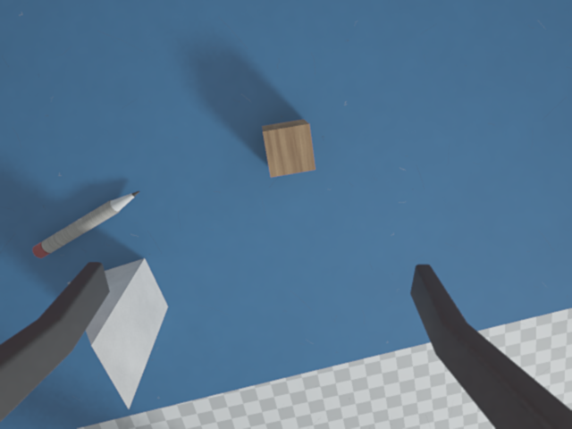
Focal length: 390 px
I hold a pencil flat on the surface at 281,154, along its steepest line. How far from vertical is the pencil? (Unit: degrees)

About 90°

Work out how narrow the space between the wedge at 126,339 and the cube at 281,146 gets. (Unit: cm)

About 12.1 cm

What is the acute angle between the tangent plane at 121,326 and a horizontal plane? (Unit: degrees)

About 90°

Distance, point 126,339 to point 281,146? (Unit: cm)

About 15.6 cm

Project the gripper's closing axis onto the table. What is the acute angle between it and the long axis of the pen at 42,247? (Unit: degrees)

About 30°

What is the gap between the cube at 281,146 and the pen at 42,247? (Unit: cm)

About 9.5 cm

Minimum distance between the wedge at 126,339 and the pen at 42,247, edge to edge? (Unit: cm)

About 2.7 cm

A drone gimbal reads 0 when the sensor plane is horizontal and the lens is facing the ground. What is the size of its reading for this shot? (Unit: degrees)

About 20°

